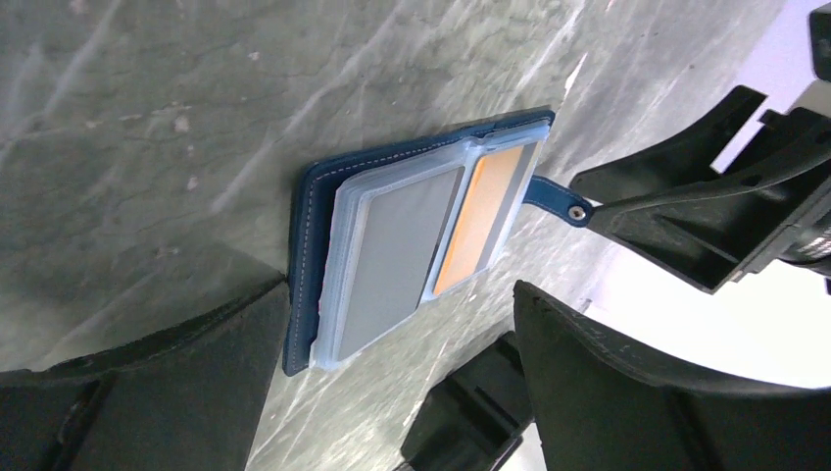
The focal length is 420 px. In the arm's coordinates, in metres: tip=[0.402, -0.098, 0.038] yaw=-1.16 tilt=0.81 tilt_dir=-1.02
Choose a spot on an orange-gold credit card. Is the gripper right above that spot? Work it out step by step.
Orange-gold credit card: at (494, 169)
Going straight down, the gripper lands at: (366, 262)
Offset right in the image ≈ 0.079 m
Offset up in the image ≈ 0.002 m
Image right, in the arm's axes = (cos(yaw), sin(yaw)) = (cos(-1.16), sin(-1.16)) = (0.399, -0.917)
Image up, in the arm's axes = (-sin(yaw), cos(yaw)) = (0.917, 0.399)
Move = offset right * image right + offset up * image up = 0.079 * (0.399, -0.917) + 0.002 * (0.917, 0.399) = (0.033, -0.072) m
New position = tip + move = (0.402, -0.098) + (0.033, -0.072) = (0.435, -0.170) m
Distance to move = sqrt(0.033^2 + (-0.072)^2) = 0.079 m
Lined up (within 0.02 m)? 0.079 >= 0.02, so no
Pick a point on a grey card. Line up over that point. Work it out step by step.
Grey card: at (408, 213)
Going straight down, the gripper lands at: (366, 262)
Offset right in the image ≈ 0.021 m
Offset up in the image ≈ 0.011 m
Image right, in the arm's axes = (cos(yaw), sin(yaw)) = (cos(-1.16), sin(-1.16)) = (0.399, -0.917)
Image up, in the arm's axes = (-sin(yaw), cos(yaw)) = (0.917, 0.399)
Move = offset right * image right + offset up * image up = 0.021 * (0.399, -0.917) + 0.011 * (0.917, 0.399) = (0.018, -0.015) m
New position = tip + move = (0.402, -0.098) + (0.018, -0.015) = (0.420, -0.113) m
Distance to move = sqrt(0.018^2 + (-0.015)^2) = 0.023 m
Lined up before moving (within 0.02 m)? 0.023 >= 0.02, so no
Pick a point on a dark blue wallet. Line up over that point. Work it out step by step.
Dark blue wallet: at (327, 172)
Going straight down, the gripper lands at: (366, 262)
Offset right in the image ≈ -0.006 m
Offset up in the image ≈ 0.040 m
Image right, in the arm's axes = (cos(yaw), sin(yaw)) = (cos(-1.16), sin(-1.16)) = (0.399, -0.917)
Image up, in the arm's axes = (-sin(yaw), cos(yaw)) = (0.917, 0.399)
Move = offset right * image right + offset up * image up = -0.006 * (0.399, -0.917) + 0.040 * (0.917, 0.399) = (0.034, 0.021) m
New position = tip + move = (0.402, -0.098) + (0.034, 0.021) = (0.436, -0.077) m
Distance to move = sqrt(0.034^2 + 0.021^2) = 0.040 m
Lined up before moving (within 0.02 m)? 0.040 >= 0.02, so no
